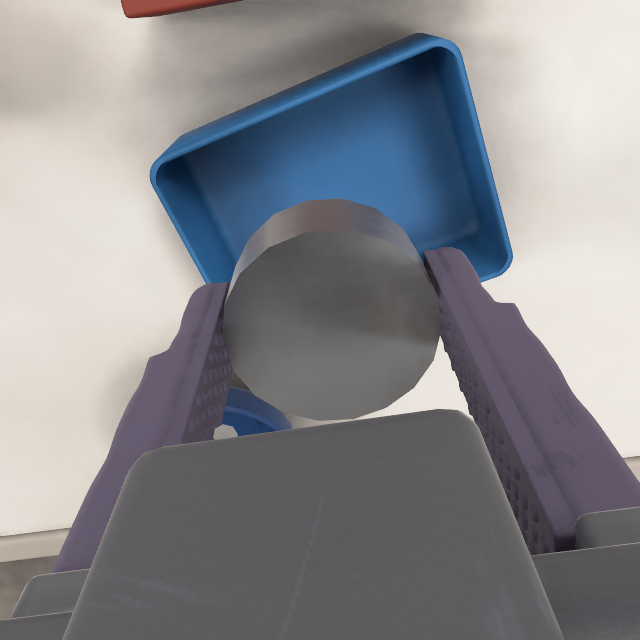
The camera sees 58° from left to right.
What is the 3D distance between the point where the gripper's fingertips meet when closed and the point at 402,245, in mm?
33

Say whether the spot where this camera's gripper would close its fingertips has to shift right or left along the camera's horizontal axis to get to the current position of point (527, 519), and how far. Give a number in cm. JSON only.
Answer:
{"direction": "right", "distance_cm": 2.9}

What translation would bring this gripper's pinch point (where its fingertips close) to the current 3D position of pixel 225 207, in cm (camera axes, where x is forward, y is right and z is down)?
(14.1, -5.4, -5.2)

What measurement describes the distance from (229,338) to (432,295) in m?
0.052

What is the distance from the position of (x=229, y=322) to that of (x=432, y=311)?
5.1 centimetres

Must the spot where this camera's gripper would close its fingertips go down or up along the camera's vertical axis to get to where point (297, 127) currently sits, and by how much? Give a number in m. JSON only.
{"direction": "up", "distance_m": 0.089}

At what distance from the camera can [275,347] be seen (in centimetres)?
14.8

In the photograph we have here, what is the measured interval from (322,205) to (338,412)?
0.185 feet

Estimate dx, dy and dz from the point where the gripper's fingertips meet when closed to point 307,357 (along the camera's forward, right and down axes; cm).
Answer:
(-1.9, -0.6, 1.8)

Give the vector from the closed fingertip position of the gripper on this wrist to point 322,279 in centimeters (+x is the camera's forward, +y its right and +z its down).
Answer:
(-2.9, -0.2, -0.2)

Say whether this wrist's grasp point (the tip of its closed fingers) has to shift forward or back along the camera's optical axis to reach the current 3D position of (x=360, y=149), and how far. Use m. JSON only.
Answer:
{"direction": "forward", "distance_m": 0.127}

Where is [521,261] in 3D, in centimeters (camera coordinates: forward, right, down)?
(32.9, 11.6, -3.4)

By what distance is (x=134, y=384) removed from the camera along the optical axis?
0.368 meters

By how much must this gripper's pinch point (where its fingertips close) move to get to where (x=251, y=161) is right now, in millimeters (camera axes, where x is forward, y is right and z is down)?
(129, -38, -74)

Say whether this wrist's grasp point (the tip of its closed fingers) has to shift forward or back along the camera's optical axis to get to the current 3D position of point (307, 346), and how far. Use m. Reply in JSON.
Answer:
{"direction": "back", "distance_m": 0.020}

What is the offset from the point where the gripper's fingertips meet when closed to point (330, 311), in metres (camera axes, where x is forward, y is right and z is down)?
(-0.025, 0.000, 0.006)

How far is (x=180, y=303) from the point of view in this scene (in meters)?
0.340

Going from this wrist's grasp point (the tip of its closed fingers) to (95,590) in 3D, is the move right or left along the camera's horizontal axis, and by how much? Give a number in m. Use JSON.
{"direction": "left", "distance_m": 0.018}

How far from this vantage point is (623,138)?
29.7 centimetres

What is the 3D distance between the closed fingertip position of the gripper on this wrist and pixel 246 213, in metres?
0.157
